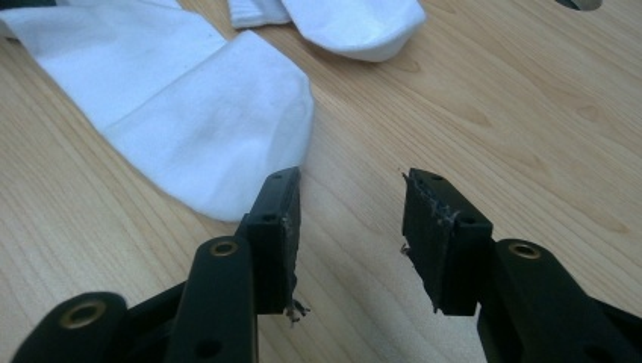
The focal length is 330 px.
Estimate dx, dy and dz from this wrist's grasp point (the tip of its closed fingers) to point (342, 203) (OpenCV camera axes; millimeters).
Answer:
(2, 4, 41)

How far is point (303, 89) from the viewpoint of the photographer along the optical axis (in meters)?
0.16

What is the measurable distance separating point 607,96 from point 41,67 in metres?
0.32

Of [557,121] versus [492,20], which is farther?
[492,20]

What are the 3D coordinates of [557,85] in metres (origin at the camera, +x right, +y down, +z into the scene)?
(0.150, -0.060, 0.206)

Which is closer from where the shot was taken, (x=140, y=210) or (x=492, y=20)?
(x=140, y=210)

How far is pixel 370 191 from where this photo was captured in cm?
15.8

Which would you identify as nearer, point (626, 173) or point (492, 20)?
point (626, 173)

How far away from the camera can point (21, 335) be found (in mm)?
116

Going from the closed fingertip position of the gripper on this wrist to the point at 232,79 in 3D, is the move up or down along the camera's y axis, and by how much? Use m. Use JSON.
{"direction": "up", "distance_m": 0.055}

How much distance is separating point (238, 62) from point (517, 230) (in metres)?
0.16

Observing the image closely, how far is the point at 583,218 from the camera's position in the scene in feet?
0.55

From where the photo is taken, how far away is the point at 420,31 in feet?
0.69

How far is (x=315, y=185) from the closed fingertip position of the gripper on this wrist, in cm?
4.5

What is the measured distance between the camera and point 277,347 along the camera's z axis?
0.12m

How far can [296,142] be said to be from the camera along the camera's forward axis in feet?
0.50

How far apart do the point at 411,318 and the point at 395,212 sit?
46 millimetres

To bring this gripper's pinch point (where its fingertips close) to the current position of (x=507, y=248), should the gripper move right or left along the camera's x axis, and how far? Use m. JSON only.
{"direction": "right", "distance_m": 0.031}

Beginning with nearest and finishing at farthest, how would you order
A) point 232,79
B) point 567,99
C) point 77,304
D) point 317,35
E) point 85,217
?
point 77,304, point 85,217, point 232,79, point 317,35, point 567,99

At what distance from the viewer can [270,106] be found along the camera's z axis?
0.16 m

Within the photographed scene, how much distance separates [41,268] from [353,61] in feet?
0.58

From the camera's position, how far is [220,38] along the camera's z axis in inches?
7.23

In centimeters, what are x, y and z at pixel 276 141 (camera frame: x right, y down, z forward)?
(-2.0, -1.8, 15.1)

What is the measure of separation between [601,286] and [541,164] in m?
0.07

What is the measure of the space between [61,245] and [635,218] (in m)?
0.27

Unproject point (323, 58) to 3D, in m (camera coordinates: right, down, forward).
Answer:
(0.002, -0.071, 0.190)

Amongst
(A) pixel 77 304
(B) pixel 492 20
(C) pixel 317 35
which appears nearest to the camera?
(A) pixel 77 304
